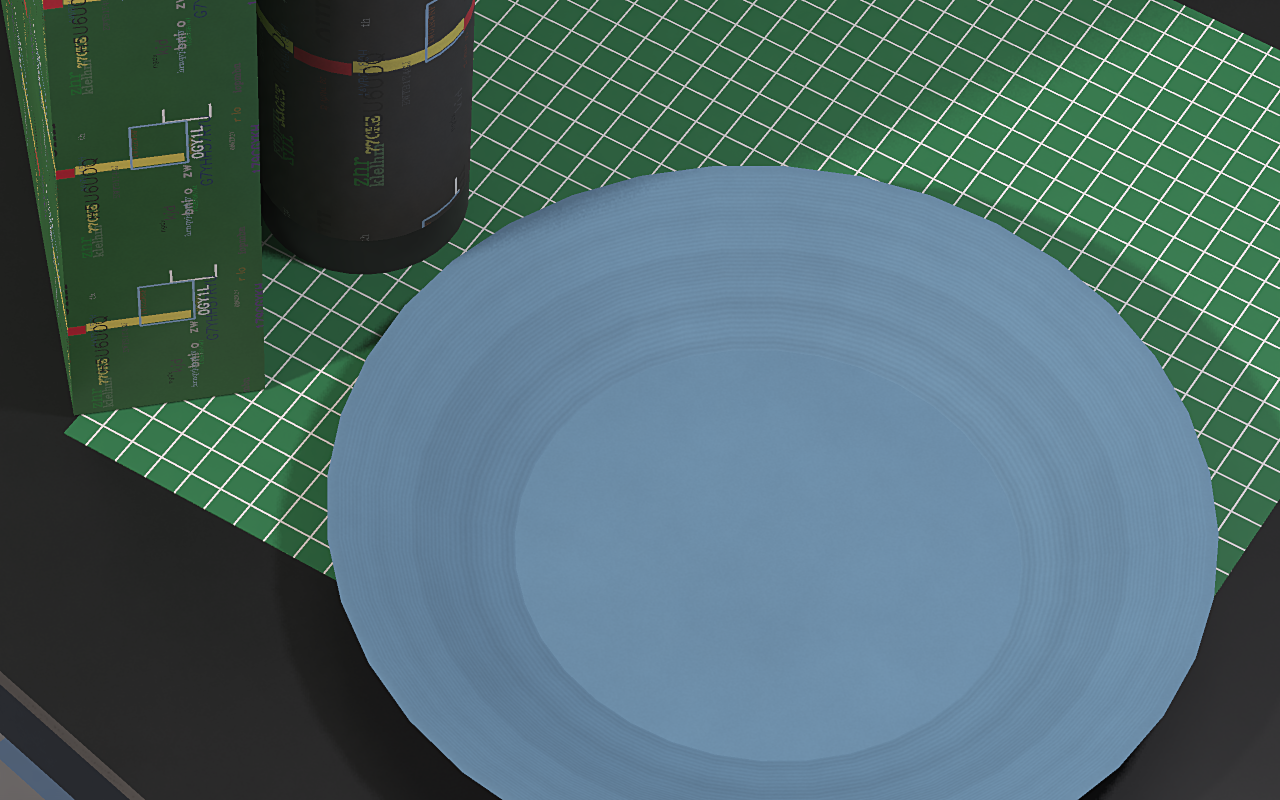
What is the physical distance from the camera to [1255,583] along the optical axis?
1.310 m

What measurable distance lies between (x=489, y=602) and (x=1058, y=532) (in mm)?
157

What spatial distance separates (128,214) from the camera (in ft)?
4.141

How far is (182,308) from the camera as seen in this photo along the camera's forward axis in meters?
1.298

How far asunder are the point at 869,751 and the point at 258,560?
175 millimetres

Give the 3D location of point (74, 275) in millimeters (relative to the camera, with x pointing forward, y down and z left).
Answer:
(1277, -33, 151)

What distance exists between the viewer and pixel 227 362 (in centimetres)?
132.0

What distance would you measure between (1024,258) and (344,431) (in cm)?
20.0

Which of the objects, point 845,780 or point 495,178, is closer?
point 845,780

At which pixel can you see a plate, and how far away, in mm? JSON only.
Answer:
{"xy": [770, 503], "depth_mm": 1313}

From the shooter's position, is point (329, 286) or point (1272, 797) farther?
point (329, 286)

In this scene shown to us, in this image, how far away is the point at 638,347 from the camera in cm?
134.2

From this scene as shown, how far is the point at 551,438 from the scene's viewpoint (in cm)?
132.3

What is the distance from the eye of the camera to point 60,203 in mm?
1253

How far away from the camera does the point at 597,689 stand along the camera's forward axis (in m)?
1.273

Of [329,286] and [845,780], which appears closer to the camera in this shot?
[845,780]

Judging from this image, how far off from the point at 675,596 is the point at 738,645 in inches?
0.90

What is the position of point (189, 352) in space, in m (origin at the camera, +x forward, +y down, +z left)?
(1.313, -0.013, 0.124)
